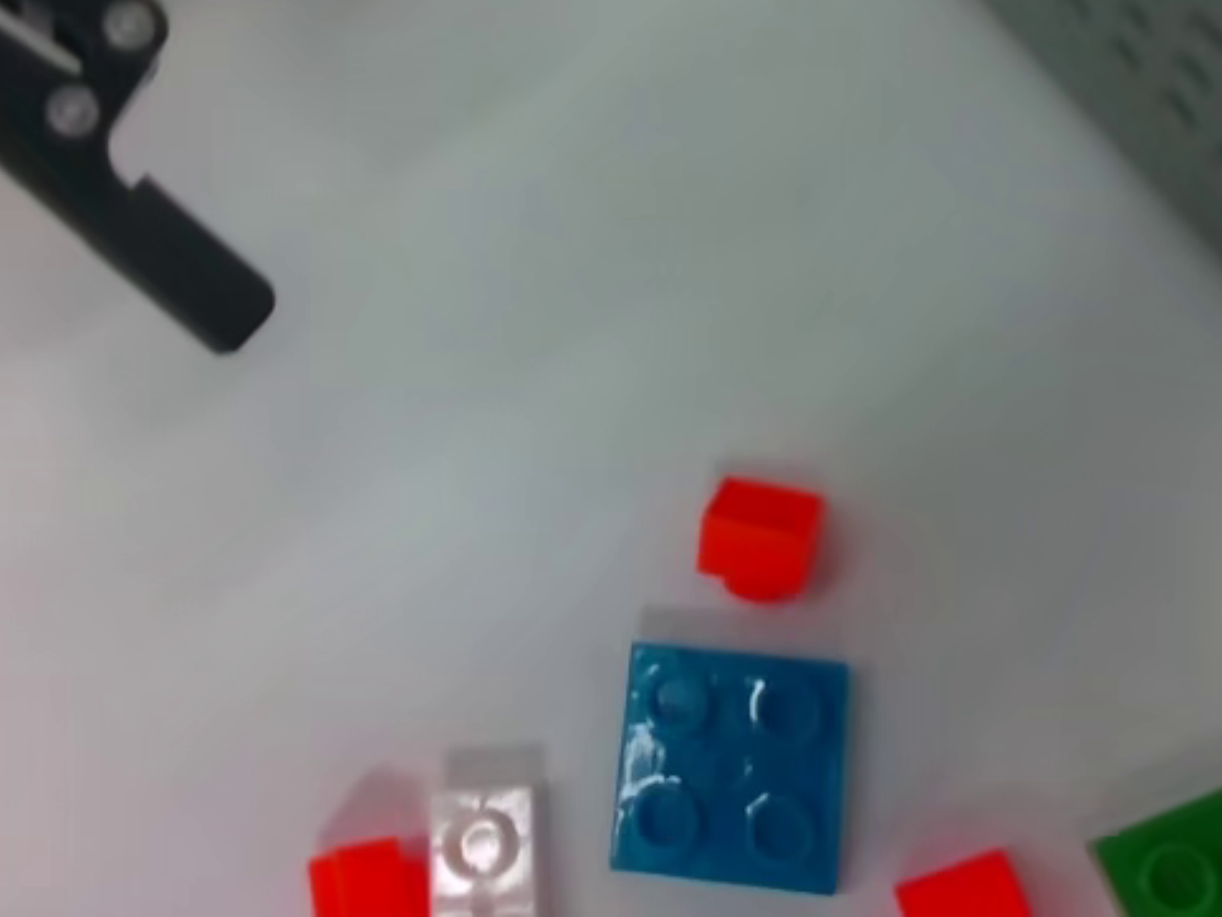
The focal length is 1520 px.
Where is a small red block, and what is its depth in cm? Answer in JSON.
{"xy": [385, 867], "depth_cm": 21.5}
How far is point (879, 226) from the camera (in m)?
0.24
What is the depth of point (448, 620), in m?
0.23
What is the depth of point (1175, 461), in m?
0.22
